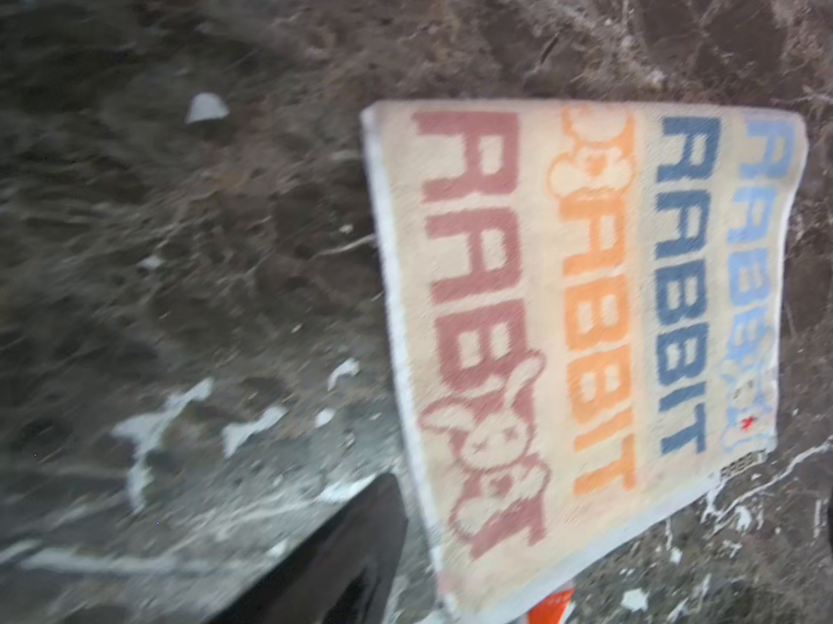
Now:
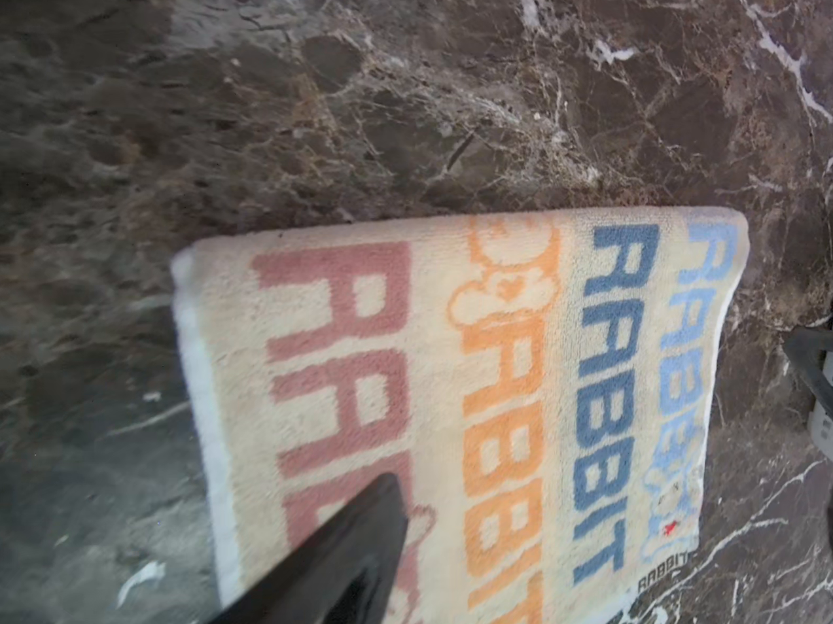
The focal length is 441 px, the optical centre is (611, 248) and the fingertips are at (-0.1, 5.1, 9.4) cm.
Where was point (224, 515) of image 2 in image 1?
[397, 323]
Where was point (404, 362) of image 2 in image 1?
[516, 221]
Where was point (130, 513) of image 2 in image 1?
[334, 317]
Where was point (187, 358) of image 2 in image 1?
[374, 184]
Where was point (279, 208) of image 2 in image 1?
[422, 89]
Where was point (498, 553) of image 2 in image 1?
[596, 407]
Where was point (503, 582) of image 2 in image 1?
[602, 435]
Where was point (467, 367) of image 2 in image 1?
[564, 233]
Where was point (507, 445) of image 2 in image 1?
[599, 310]
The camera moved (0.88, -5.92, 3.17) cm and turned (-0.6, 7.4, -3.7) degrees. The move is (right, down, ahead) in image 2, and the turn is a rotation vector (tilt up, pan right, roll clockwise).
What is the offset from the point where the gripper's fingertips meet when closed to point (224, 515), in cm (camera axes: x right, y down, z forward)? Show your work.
Same point in image 1: (397, 323)
Lens distortion: small
With the camera's turn undone = (397, 323) rotated by (0.6, -7.4, 3.7) degrees = (317, 307)
Parallax in y = 307 − 515 = -208 px
Pixels from centre = 307 − 248 = 59 px
Depth = (focal length × move down − pixels from centre × move ahead) ÷ parallax = (441 × (-5.92) − 59 × 3.17) ÷ (-208) = (-2610.72 − 187.03) ÷ (-208) = -2797.75 ÷ (-208) = 13.5 cm
Right of the camera ≈ -11.9 cm
Down from the camera ≈ 7.7 cm
Offset = (right, down, depth) − fingertips = (-11.9, 7.7, 13.5) − (-0.1, 5.1, 9.4) = (-11.8, 2.6, 4.1) cm
If I closed now, would that point be between the fingertips? no
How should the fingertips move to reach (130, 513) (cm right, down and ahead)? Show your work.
Same point in image 1: (334, 317)
Lens distortion: small
With the camera's turn undone = (334, 317) rotated by (0.6, -7.4, 3.7) degrees = (243, 297)
Parallax in y = 297 − 513 = -216 px
Pixels from centre = 297 − 248 = 49 px
Depth = (focal length × move down − pixels from centre × move ahead) ÷ parallax = (441 × (-5.92) − 49 × 3.17) ÷ (-216) = (-2610.72 − 155.33) ÷ (-216) = -2766.05 ÷ (-216) = 12.8 cm
Right of the camera ≈ -14.0 cm
Down from the camera ≈ 7.2 cm
Offset = (right, down, depth) − fingertips = (-14.0, 7.2, 12.8) − (-0.1, 5.1, 9.4) = (-13.9, 2.1, 3.4) cm
If I closed now, would that point be between the fingertips? no
